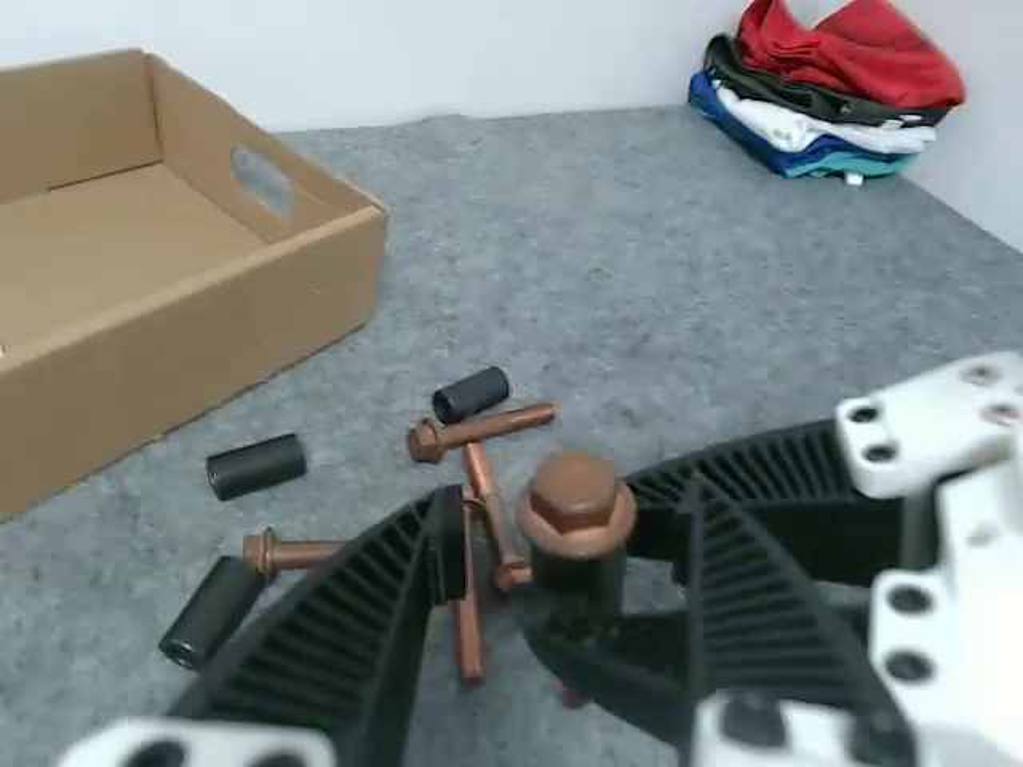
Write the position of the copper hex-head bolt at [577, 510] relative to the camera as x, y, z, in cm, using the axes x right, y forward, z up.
(1.1, 12.1, -2.1)
